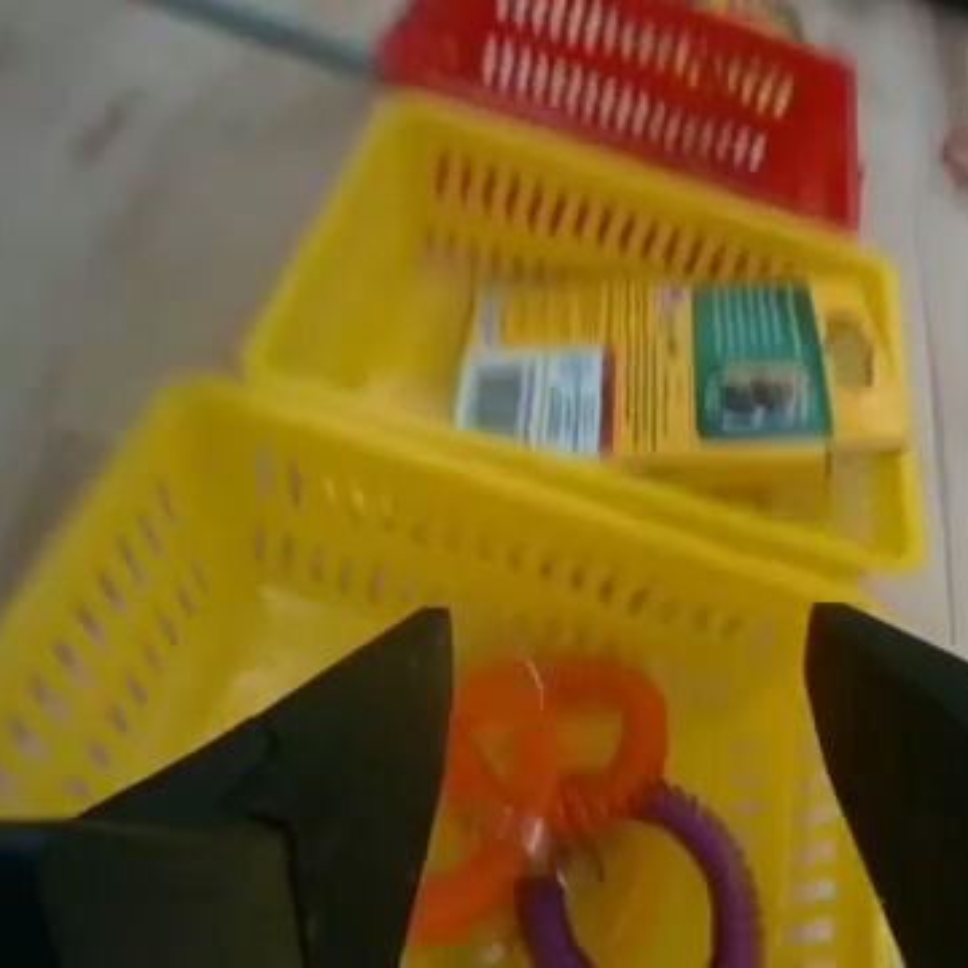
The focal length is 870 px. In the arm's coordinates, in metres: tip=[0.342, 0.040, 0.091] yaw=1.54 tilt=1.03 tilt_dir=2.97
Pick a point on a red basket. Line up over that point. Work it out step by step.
Red basket: at (643, 76)
Going straight down, the gripper lands at: (522, 834)
Error right in the picture ≈ 0.035 m
Error up in the picture ≈ 0.281 m
Picture right, in the arm's axes = (cos(yaw), sin(yaw)) = (cos(1.54), sin(1.54)) = (0.031, 1.000)
Picture up, in the arm's axes = (-sin(yaw), cos(yaw)) = (-1.000, 0.031)
Move = error right × picture right + error up × picture up = 0.035 × (0.031, 1.000) + 0.281 × (-1.000, 0.031) = (-0.280, 0.044) m
Goal = tip + move = (0.342, 0.040) + (-0.280, 0.044) = (0.062, 0.084) m
Length of the move = √((-0.280)² + 0.044²) = 0.283 m
Lined up to begin with (within 0.02 m)? 0.283 ≥ 0.02, so no
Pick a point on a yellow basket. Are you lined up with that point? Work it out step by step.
Yellow basket: at (560, 211)
Going straight down, the gripper lands at: (522, 834)
Error right in the picture ≈ 0.001 m
Error up in the picture ≈ 0.169 m
Picture right, in the arm's axes = (cos(yaw), sin(yaw)) = (cos(1.54), sin(1.54)) = (0.031, 1.000)
Picture up, in the arm's axes = (-sin(yaw), cos(yaw)) = (-1.000, 0.031)
Move = error right × picture right + error up × picture up = 0.001 × (0.031, 1.000) + 0.169 × (-1.000, 0.031) = (-0.169, 0.006) m
Goal = tip + move = (0.342, 0.040) + (-0.169, 0.006) = (0.173, 0.046) m
Length of the move = √((-0.169)² + 0.006²) = 0.169 m
Lined up (within 0.02 m)? 0.169 ≥ 0.02, so no
